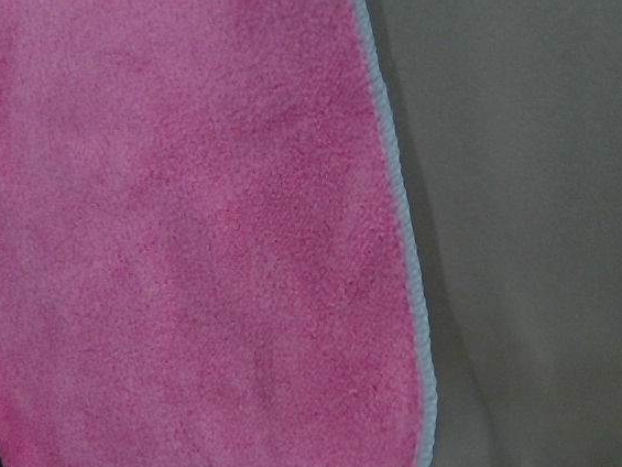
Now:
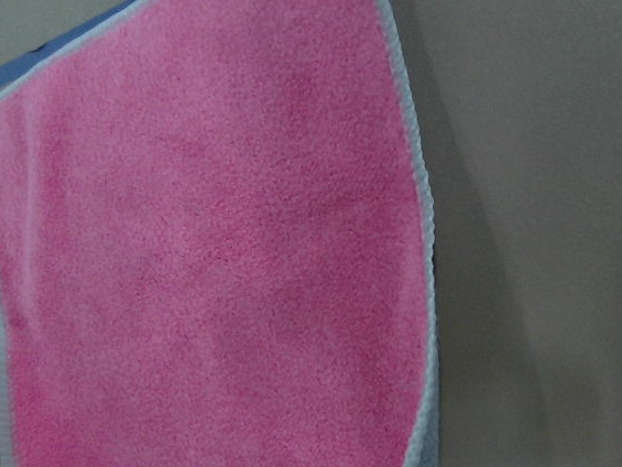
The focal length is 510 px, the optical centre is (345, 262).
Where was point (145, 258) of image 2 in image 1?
[87, 179]
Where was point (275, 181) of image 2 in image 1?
[220, 96]
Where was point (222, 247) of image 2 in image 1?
[164, 166]
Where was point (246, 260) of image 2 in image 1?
[188, 180]
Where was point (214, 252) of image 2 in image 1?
[155, 172]
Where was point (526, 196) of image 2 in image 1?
[474, 109]
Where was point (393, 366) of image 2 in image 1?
[333, 289]
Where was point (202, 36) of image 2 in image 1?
out of view
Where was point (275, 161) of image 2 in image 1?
[220, 74]
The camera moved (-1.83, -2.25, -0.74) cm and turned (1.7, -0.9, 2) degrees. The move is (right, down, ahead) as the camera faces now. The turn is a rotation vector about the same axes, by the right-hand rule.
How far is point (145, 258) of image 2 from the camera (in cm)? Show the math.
Match in image 1: (87, 179)
Lens distortion: small
Without the rotation = (87, 179) rotated by (-1.7, 0.9, -2) degrees = (96, 204)
Parallax in y = 204 − 258 = -54 px
Pixels from centre = 204 − 262 = -58 px
Depth = (focal length × move down − pixels from centre × move ahead) / parallax = (510 × (-2.25) − (-58) × (-0.74)) / (-54) = (-1147.5 − 42.92) / (-54) = -1190.42 / (-54) = 22.0 cm
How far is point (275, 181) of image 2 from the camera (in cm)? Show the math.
Match in image 1: (220, 96)
Lens distortion: small
Without the rotation = (220, 96) rotated by (-1.7, 0.9, -2) degrees = (224, 117)
Parallax in y = 117 − 181 = -64 px
Pixels from centre = 117 − 262 = -145 px
Depth = (focal length × move down − pixels from centre × move ahead) / parallax = (510 × (-2.25) − (-145) × (-0.74)) / (-64) = (-1147.5 − 107.3) / (-64) = -1254.8 / (-64) = 19.6 cm
